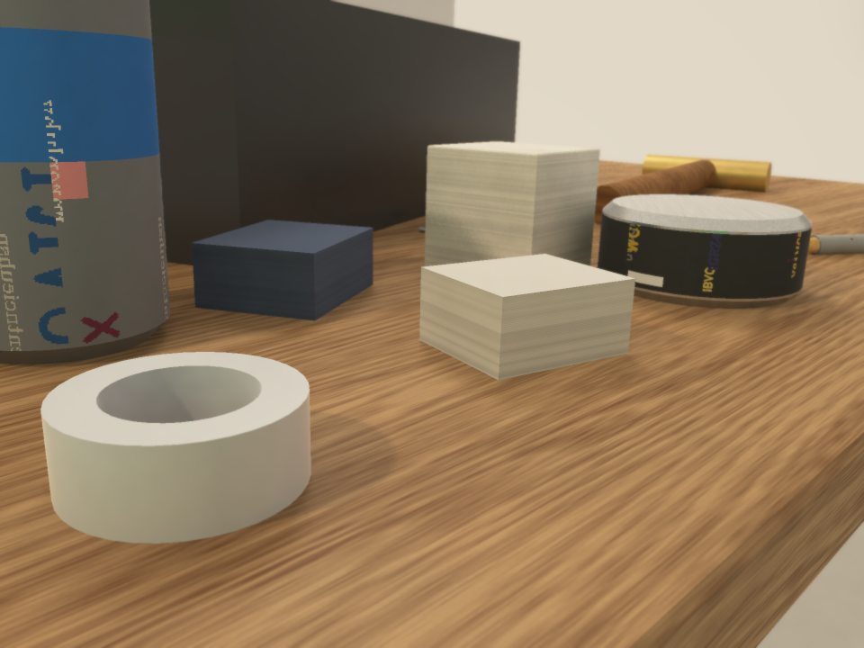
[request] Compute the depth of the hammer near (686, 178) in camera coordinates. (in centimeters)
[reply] 62.9 centimetres
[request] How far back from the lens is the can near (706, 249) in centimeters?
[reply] 30.4 centimetres
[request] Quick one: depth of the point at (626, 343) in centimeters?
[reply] 25.4 centimetres
